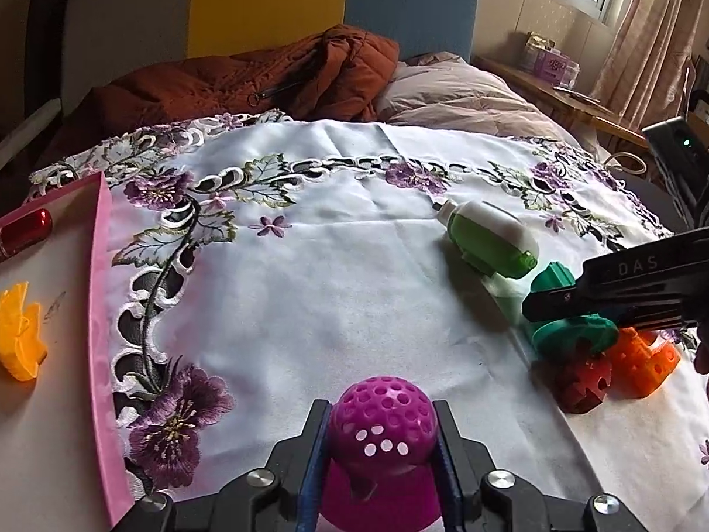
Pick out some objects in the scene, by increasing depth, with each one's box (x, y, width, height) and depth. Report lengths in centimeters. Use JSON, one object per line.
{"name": "red plastic toy", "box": [555, 355, 57, 59], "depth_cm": 17.6}
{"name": "orange plastic toy", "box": [605, 328, 75, 69], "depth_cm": 19.4}
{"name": "teal plastic toy", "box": [438, 200, 101, 79], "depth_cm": 21.1}
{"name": "brown jacket", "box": [43, 25, 355, 137], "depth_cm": 52.3}
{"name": "pink box", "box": [534, 51, 39, 34], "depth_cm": 96.6}

